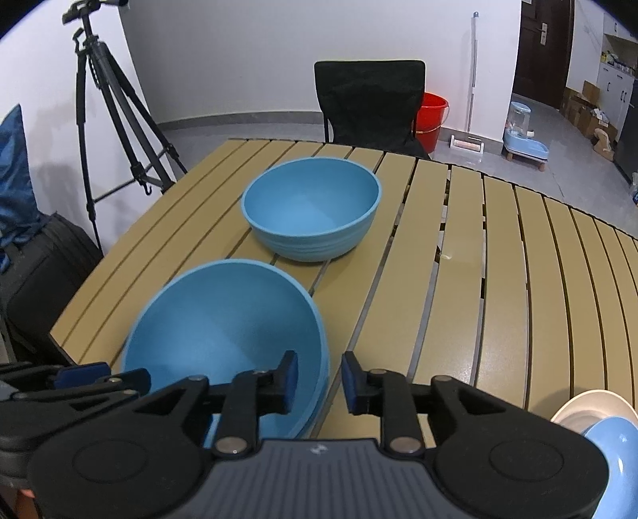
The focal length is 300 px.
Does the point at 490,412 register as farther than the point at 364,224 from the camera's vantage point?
No

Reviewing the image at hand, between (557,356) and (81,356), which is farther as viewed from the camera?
(81,356)

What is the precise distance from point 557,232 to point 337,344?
37.6 cm

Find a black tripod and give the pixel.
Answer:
(108, 108)

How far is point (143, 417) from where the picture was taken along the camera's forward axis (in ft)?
0.198

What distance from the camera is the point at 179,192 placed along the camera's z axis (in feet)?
1.549

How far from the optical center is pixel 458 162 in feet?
4.468

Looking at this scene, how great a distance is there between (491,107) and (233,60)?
165.8 cm

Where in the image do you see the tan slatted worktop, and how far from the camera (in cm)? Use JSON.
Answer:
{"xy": [499, 280], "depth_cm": 29.7}

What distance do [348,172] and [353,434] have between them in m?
0.283

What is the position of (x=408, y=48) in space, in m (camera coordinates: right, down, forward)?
(0.472, -1.285, 1.139)

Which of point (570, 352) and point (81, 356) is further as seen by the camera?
point (81, 356)

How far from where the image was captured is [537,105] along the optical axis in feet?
7.381

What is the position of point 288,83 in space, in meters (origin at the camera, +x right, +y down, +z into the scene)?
(-0.207, -1.330, 1.575)

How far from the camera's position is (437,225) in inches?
14.07

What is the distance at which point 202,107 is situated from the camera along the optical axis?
1911 mm

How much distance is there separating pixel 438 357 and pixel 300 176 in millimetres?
264

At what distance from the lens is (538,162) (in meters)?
1.307

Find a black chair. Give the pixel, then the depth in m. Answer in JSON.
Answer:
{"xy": [369, 104], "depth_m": 0.814}

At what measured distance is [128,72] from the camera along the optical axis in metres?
0.652
